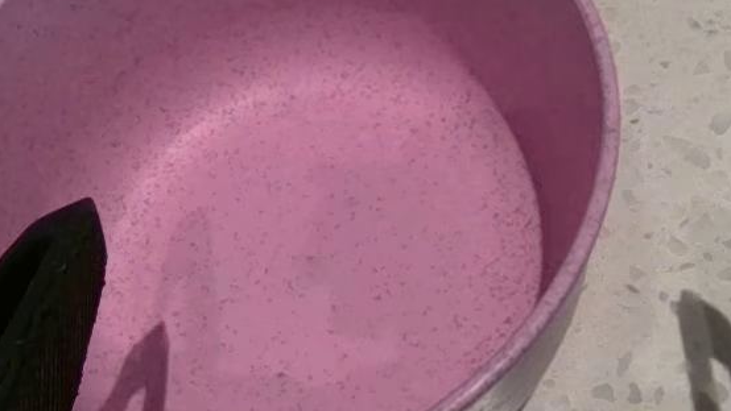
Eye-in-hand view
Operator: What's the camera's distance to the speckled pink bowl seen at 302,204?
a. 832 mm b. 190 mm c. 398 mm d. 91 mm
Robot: b
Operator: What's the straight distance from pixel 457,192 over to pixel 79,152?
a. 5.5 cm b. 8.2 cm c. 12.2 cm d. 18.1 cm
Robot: b
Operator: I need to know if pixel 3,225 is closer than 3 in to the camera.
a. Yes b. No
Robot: b
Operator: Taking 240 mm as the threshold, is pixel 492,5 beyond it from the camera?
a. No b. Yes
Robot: a
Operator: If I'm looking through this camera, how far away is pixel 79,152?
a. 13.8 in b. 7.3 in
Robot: b
